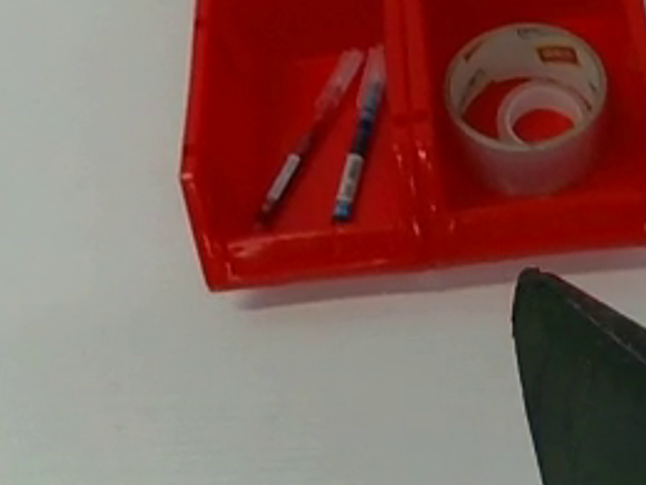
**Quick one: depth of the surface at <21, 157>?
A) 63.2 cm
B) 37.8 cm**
A)

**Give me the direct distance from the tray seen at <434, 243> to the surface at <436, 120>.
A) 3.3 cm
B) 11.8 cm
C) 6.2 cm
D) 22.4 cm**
C)

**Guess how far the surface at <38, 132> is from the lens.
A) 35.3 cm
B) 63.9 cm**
B)

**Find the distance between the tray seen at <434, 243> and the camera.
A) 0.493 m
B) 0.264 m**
A)

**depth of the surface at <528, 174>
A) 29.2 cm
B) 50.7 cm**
B)

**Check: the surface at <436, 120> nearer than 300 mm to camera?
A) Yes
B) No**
B)

